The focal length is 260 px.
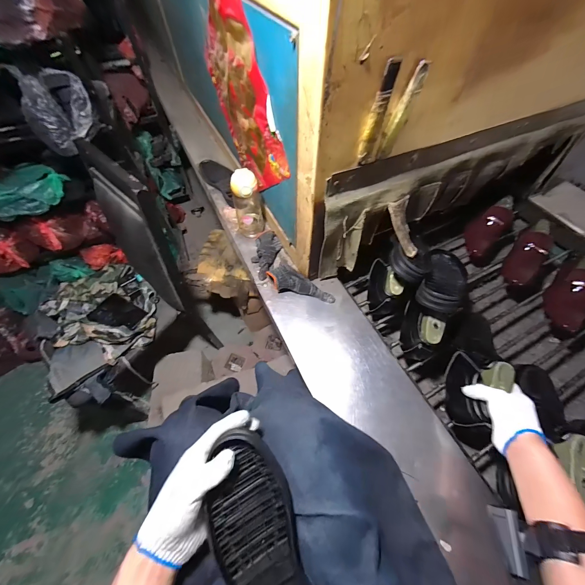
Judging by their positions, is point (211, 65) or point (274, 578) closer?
point (274, 578)

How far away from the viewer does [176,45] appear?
1082 mm

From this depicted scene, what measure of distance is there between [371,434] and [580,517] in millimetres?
283

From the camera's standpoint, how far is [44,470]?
104.3cm

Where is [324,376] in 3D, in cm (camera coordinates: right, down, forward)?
(7.1, 18.7, 58.4)

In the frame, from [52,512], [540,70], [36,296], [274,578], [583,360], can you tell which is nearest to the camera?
[274,578]

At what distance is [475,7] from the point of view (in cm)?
35.0

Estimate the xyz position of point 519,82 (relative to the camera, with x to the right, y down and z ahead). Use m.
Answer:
(0.428, -0.396, 0.493)

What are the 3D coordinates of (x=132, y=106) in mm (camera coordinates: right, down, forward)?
(-734, -851, 1198)

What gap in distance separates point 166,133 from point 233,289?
1.10 m

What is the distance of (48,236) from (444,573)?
1.55m

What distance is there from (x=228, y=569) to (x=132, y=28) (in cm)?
181.7

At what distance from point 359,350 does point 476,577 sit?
1.418ft

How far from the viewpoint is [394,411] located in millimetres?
541

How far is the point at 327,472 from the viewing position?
1.288 feet

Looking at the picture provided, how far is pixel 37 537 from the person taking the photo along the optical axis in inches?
36.44

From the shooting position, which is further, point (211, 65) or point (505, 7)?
point (211, 65)

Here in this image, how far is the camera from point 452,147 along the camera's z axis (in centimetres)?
53.9

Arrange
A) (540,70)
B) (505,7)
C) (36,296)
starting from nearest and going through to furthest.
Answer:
(505,7) < (540,70) < (36,296)

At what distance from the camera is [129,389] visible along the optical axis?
115.3 centimetres

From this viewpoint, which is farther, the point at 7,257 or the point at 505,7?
the point at 7,257

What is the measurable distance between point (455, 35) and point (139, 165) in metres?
1.12

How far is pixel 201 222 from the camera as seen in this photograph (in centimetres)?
181.9
